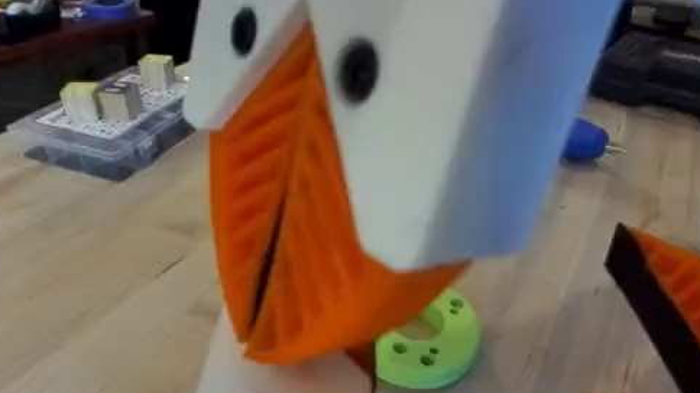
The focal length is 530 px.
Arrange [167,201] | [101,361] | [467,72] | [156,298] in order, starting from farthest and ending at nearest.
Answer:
[167,201]
[156,298]
[101,361]
[467,72]

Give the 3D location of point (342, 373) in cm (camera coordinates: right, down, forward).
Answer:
(-0.1, 3.0, 8.9)

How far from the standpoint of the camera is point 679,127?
701mm

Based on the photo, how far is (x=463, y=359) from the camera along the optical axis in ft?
1.080

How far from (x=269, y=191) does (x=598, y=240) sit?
17.58 inches

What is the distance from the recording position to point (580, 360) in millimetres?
353

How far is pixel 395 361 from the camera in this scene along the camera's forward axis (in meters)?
0.325

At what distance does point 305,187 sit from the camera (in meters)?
0.082

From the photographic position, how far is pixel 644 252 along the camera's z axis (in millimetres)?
126

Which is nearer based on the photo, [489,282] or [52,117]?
[489,282]

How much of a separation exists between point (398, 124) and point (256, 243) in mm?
42

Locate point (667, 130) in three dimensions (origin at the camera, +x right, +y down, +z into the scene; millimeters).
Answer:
(421, -87, 688)

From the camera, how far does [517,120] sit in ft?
0.199

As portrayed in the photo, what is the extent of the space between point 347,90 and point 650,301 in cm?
9.7

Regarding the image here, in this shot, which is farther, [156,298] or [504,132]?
[156,298]

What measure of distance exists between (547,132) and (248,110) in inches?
1.95

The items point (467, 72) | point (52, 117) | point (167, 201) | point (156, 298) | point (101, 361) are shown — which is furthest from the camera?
point (52, 117)

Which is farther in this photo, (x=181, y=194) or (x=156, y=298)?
(x=181, y=194)

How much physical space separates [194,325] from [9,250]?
0.598 feet

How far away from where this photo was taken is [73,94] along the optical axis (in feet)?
1.751

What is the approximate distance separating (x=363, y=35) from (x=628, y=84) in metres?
0.806

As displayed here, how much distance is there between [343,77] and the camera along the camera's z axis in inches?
2.67

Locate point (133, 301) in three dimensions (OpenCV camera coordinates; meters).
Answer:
(-0.158, 0.077, 0.389)
